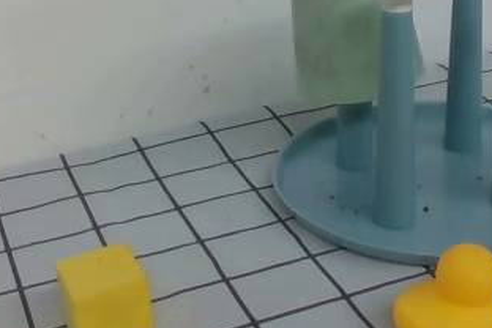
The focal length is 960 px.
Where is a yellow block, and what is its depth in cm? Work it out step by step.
Position in the image: (103, 283)
Edges: (65, 311), (148, 291)
Span in pixels = sqrt((148 - 65)^2 + (311 - 291)^2) = 85 px
Physical span ≈ 3.7 cm
Distance = focal length * physical span / span in pixels = 960 * 3.7 / 85 = 41.8 cm
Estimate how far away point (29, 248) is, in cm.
51.8
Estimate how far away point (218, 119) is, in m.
0.66
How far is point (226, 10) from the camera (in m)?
0.64
